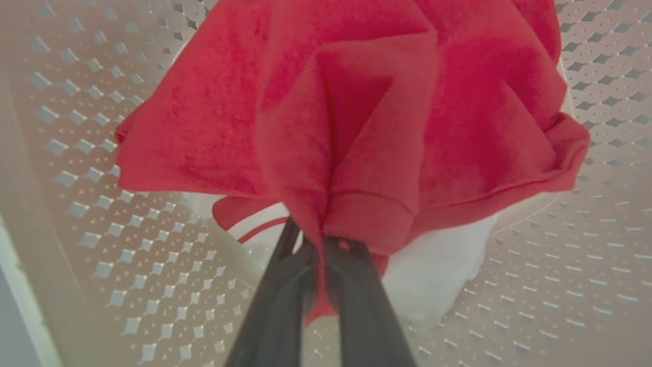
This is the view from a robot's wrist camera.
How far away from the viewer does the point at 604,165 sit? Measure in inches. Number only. 9.2
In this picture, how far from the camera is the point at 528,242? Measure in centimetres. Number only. 22.9
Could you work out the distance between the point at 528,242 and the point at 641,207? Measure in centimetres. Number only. 6.3
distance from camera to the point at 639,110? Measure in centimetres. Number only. 20.6
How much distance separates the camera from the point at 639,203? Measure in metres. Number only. 0.201
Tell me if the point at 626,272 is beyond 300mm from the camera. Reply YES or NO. NO
